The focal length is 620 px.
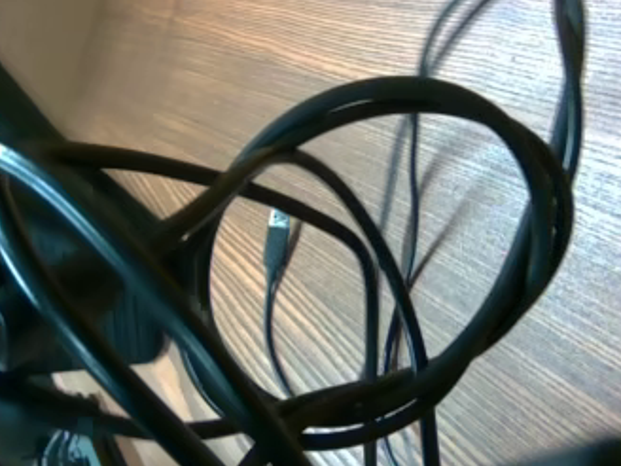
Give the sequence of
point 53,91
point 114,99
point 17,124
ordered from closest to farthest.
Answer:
point 17,124, point 114,99, point 53,91

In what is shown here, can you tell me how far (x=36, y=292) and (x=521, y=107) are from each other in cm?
26.3

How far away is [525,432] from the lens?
25.8 centimetres

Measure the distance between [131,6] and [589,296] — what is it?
0.641 meters

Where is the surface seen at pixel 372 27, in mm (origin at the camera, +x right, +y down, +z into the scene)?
(36, -124, 388)

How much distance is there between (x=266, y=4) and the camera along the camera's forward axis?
491 mm

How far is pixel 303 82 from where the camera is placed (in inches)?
16.91

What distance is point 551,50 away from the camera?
0.962ft

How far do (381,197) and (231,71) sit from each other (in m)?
0.220

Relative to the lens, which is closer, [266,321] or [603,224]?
[603,224]

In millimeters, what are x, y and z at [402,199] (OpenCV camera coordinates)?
(48, -17, 338)

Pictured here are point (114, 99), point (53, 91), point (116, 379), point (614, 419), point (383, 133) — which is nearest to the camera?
point (116, 379)

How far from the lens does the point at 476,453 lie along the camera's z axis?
0.271 meters

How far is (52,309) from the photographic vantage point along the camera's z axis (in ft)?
0.261

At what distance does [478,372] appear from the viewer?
0.280 meters

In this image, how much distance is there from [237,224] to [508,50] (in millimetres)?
219

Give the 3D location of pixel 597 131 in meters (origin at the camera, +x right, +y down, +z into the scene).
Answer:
(0.116, -0.041, 0.268)

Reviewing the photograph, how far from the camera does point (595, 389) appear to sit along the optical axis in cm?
24.3

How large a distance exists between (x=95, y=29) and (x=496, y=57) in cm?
66.1

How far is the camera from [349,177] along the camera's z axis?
372mm

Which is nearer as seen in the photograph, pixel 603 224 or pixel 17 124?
pixel 17 124

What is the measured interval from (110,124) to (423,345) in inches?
20.66

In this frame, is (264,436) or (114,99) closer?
(264,436)
